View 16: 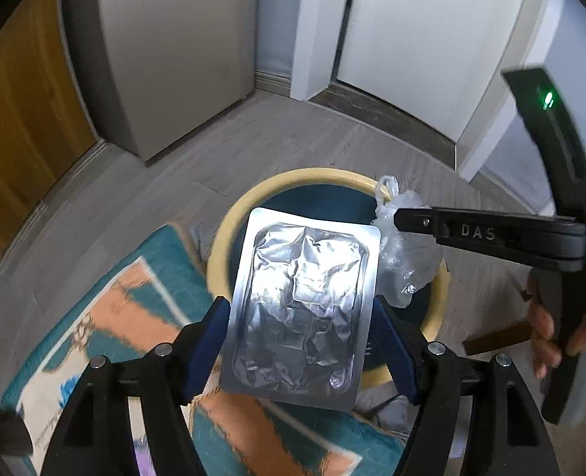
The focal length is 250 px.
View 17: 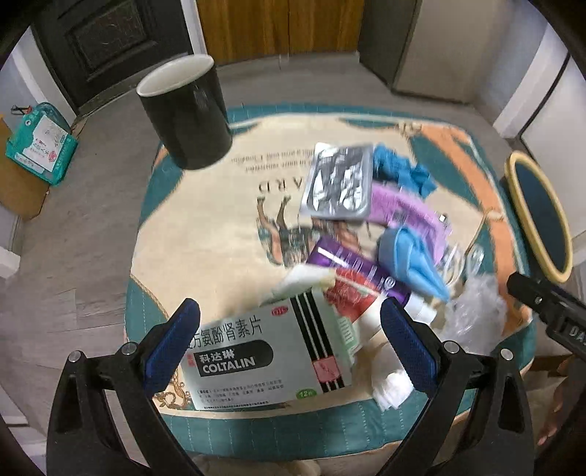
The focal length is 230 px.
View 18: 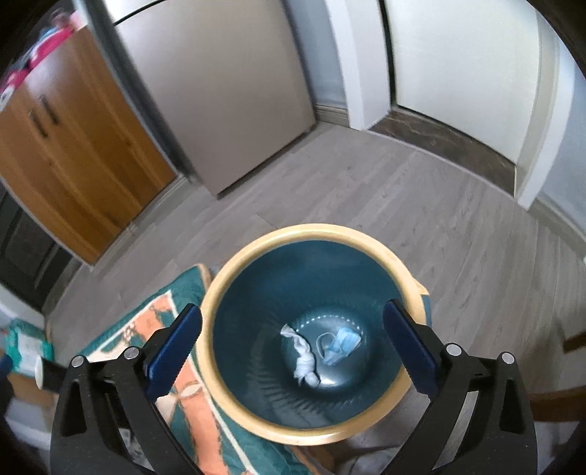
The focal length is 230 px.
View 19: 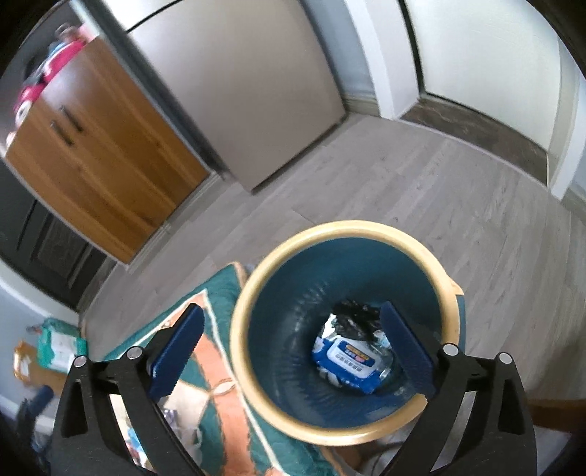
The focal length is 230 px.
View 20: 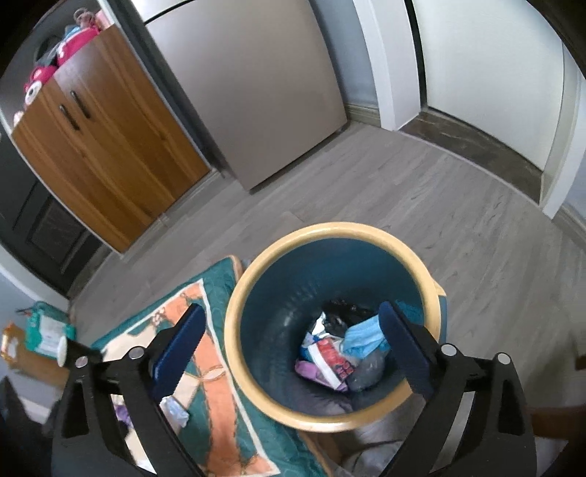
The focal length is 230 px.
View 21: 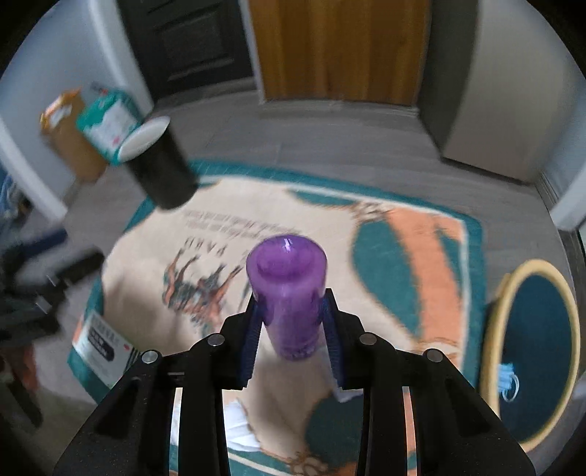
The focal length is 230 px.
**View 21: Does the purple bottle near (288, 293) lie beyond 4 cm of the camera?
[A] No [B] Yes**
[B]

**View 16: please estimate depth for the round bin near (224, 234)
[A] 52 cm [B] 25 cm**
[B]

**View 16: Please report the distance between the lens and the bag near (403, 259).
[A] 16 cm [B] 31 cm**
[A]

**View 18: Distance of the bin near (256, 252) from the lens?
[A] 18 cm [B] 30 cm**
[B]

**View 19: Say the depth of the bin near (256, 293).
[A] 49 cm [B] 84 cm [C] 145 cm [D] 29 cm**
[D]

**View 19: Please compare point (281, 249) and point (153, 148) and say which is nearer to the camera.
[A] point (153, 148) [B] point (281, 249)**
[B]

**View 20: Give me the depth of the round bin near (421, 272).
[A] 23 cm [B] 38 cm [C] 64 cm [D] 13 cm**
[A]

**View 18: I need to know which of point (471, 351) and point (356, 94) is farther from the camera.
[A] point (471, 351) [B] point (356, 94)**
[B]

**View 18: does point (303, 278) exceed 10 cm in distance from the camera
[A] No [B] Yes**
[B]

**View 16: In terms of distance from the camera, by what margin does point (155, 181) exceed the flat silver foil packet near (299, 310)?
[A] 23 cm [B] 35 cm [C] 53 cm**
[C]

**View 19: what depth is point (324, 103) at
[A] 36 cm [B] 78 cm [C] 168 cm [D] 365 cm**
[B]

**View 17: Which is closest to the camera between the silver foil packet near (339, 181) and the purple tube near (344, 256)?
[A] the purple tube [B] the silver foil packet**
[A]

